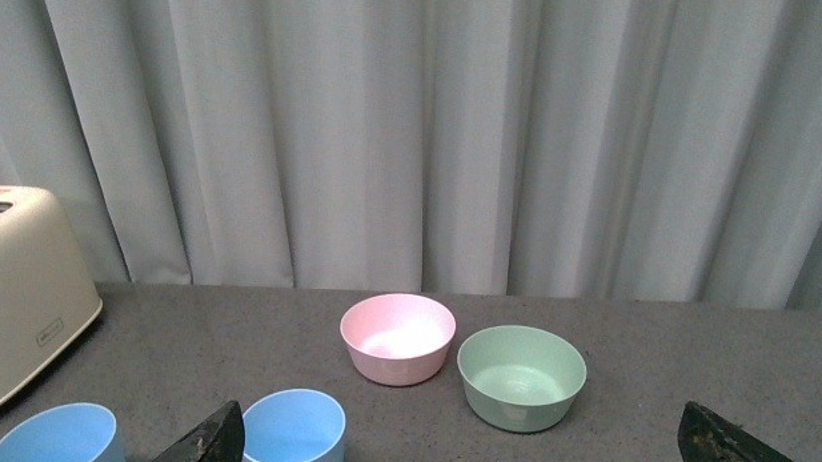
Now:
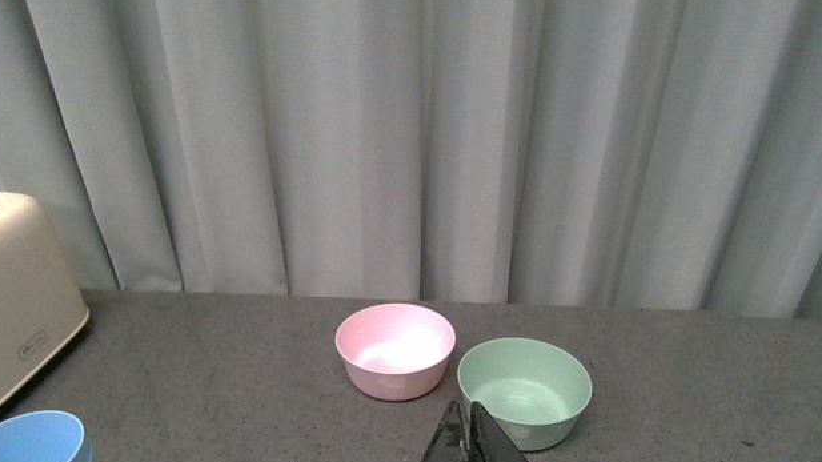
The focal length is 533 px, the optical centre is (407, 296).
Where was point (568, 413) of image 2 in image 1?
[563, 396]
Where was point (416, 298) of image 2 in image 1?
[418, 290]
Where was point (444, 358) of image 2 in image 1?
[444, 345]
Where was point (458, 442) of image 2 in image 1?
on the gripper
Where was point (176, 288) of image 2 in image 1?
[185, 280]
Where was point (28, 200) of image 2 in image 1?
[46, 194]
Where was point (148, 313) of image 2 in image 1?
[159, 304]
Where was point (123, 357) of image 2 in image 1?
[135, 345]
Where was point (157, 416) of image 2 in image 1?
[169, 400]
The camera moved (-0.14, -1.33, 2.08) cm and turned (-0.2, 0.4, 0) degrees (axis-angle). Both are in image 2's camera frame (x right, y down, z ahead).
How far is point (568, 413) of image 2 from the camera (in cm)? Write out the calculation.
Match in image 1: (563, 396)
Lens distortion: small
With the camera's turn undone = (563, 396) rotated by (0.2, -0.4, 0) degrees = (559, 394)
Disparity in y = 394 - 413 = -19 px
Pixels from centre = 394 - 296 = 98 px
Depth = (focal length × move down - pixels from centre × move ahead) / disparity = (533 × (-1.33) - 98 × 2.08) / (-19) = (-708.89 - 203.84) / (-19) = -912.73 / (-19) = 48.0 cm
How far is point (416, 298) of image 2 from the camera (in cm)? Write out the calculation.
Match in image 1: (418, 290)
Lens distortion: small
With the camera's turn undone = (418, 290) rotated by (0.2, -0.4, 0) degrees = (414, 288)
Disparity in y = 288 - 298 = -10 px
Pixels from centre = 288 - 296 = -8 px
Depth = (focal length × move down - pixels from centre × move ahead) / disparity = (533 × (-1.33) - (-8) × 2.08) / (-10) = (-708.89 - (-16.64)) / (-10) = -692.25 / (-10) = 69.2 cm
